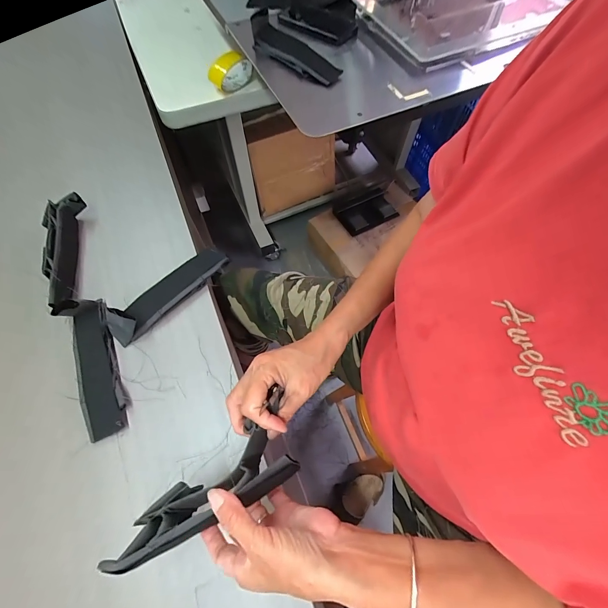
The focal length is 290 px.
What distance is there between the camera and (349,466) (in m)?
1.019

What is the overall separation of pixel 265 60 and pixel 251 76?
19.9 cm

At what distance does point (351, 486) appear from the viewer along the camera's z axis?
962mm

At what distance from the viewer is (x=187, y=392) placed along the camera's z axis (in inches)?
15.65

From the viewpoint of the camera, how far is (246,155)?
1069 mm

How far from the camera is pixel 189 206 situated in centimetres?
120.7

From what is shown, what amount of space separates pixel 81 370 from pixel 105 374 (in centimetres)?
3.2

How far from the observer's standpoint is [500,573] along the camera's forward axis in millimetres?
225

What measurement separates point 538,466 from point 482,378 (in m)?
0.054

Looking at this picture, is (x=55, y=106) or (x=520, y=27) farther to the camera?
(x=55, y=106)

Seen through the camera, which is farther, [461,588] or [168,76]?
[168,76]

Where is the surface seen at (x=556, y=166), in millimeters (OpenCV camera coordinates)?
(142, -77, 165)

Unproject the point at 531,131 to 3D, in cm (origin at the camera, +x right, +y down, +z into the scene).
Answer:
(14.0, -10.7, 18.2)

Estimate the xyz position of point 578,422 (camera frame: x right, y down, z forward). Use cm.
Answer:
(14.3, 6.1, 15.3)

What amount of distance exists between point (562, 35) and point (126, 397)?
52.1 centimetres

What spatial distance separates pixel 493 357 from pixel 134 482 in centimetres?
41.1

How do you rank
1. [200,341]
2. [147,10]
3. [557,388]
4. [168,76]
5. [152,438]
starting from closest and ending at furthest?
[557,388] < [152,438] < [200,341] < [147,10] < [168,76]

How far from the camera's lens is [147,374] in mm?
412

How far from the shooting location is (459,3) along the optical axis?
1.885ft

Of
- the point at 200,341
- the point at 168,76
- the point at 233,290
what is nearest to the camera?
the point at 200,341

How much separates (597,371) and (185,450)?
403 millimetres

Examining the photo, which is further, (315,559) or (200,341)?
(200,341)

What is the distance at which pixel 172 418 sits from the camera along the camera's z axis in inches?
15.28
